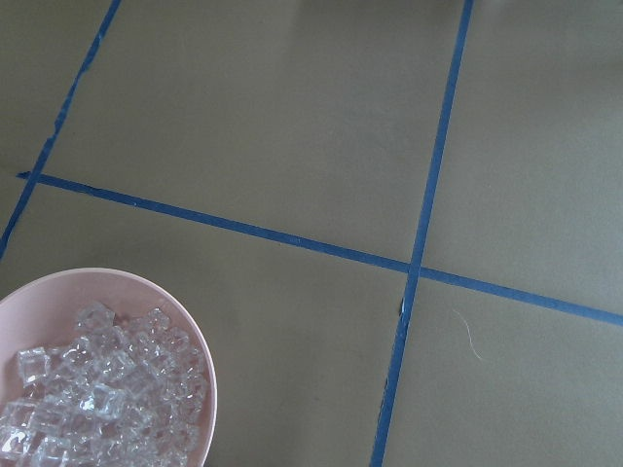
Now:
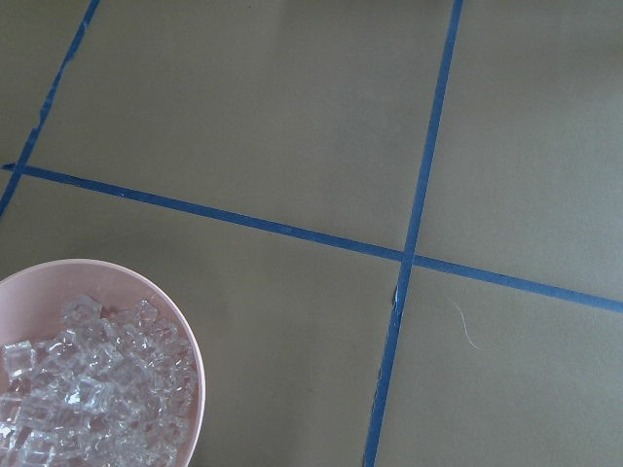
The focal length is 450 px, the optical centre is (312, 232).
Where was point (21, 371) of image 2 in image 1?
[35, 377]
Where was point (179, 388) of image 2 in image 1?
[190, 396]
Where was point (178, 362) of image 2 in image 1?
[190, 370]
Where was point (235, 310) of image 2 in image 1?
[244, 319]
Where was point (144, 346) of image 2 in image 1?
[156, 354]
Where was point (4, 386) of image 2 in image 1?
[18, 392]
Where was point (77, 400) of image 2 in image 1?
[91, 406]
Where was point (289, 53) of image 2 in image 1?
[299, 67]
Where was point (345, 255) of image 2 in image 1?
[352, 266]
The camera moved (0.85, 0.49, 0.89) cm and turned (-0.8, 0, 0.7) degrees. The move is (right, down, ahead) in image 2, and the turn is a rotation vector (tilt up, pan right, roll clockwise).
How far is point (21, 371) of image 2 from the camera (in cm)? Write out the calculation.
Same point in image 1: (35, 377)
Lens distortion: small
With the camera's turn undone = (35, 377) rotated by (0.8, 0, -0.7) degrees = (38, 373)
Shift in x = 38 - 21 = 17 px
Pixels from centre = 38 - 312 = -274 px
Depth = (focal length · move right - pixels from centre · move ahead) / shift = (450 · 0.85 - (-274) · 0.89) / 17 = (382.5 - (-243.86)) / 17 = 626.36 / 17 = 36.8 cm
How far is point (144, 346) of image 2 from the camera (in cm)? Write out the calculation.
Same point in image 1: (156, 354)
Lens distortion: small
With the camera's turn undone = (156, 354) rotated by (0.8, 0, -0.7) degrees = (158, 349)
Shift in x = 158 - 144 = 14 px
Pixels from centre = 158 - 312 = -154 px
Depth = (focal length · move right - pixels from centre · move ahead) / shift = (450 · 0.85 - (-154) · 0.89) / 14 = (382.5 - (-137.06)) / 14 = 519.56 / 14 = 37.1 cm
